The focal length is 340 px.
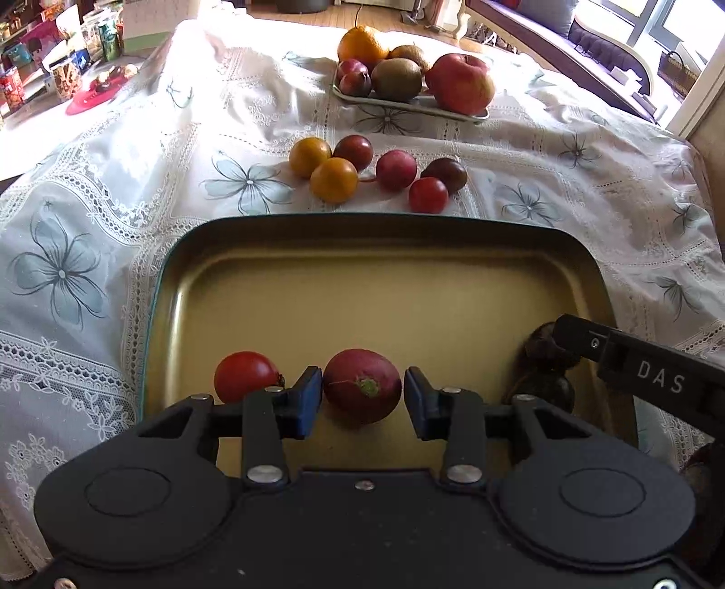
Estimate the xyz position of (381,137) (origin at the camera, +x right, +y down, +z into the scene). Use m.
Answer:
(0.015, -0.166, 0.329)

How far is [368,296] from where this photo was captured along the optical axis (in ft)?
0.73

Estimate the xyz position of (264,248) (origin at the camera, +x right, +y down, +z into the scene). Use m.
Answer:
(-0.069, -0.031, 0.219)

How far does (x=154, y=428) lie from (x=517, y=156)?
15.58 inches

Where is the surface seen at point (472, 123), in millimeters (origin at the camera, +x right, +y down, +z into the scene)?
(126, -204, 350)

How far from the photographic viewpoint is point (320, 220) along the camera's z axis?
210 mm

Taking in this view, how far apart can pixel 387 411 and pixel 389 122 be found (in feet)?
1.03

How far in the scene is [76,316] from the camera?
0.472 feet

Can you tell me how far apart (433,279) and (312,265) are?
0.277 ft

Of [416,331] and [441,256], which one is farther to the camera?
[441,256]

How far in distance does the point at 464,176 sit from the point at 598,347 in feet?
0.64

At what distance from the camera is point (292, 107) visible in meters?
0.32

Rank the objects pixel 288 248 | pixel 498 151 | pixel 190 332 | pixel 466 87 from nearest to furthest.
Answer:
1. pixel 190 332
2. pixel 288 248
3. pixel 466 87
4. pixel 498 151

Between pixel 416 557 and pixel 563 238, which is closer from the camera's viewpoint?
pixel 416 557

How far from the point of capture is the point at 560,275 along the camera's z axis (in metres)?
0.25

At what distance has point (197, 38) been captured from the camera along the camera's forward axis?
342 mm

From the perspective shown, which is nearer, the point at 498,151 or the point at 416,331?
the point at 416,331

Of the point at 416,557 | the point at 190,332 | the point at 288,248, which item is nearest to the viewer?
the point at 416,557

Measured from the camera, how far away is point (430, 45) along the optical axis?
1.628ft

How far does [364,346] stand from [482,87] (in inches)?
11.95

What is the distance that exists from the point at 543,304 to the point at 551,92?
1.561 ft

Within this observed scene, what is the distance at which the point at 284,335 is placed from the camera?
0.20 meters

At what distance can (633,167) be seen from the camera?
0.34m
